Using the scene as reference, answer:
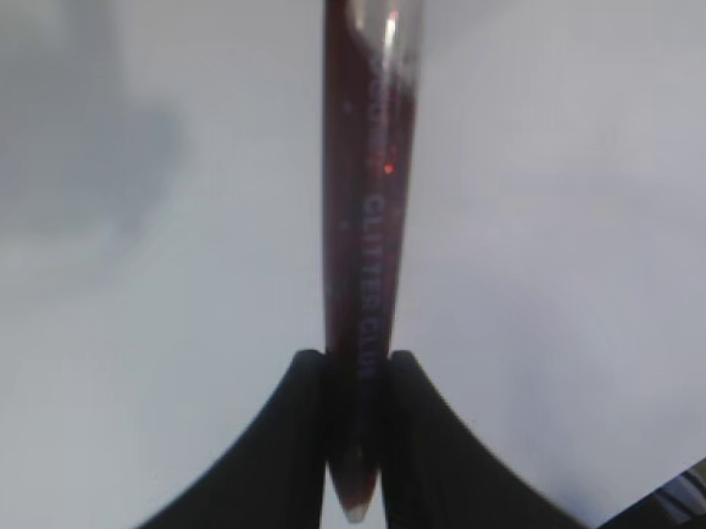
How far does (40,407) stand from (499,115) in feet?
0.707

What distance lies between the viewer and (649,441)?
318mm

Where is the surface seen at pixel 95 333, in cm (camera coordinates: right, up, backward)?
(-9.8, -2.6, -22.9)

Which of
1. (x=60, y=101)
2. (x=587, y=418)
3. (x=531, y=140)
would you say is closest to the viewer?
(x=60, y=101)

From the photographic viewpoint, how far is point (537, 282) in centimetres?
27.7

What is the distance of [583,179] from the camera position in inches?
10.64

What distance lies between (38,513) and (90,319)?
8.1 cm

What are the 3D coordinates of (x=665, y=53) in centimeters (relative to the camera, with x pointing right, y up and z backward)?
(13.8, 9.4, -26.5)

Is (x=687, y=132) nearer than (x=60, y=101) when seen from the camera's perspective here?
No

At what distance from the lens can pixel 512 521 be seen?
6.7cm

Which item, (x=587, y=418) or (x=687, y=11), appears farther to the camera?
(x=587, y=418)

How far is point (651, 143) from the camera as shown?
0.275 metres

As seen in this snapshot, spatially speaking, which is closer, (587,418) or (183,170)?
(183,170)

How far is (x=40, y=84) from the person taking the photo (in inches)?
8.00

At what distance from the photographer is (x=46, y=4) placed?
0.648 ft

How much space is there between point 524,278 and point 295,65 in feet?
0.454

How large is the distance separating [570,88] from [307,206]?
0.408 feet

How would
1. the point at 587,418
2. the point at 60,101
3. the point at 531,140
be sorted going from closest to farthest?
the point at 60,101, the point at 531,140, the point at 587,418

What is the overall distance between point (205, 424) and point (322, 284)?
0.075 m

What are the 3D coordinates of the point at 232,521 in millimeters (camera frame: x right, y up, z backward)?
(-13, -28, -67)

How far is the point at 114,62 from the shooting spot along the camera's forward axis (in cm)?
20.7

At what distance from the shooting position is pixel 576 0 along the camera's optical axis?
9.76 inches

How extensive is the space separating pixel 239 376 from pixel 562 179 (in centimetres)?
16.4
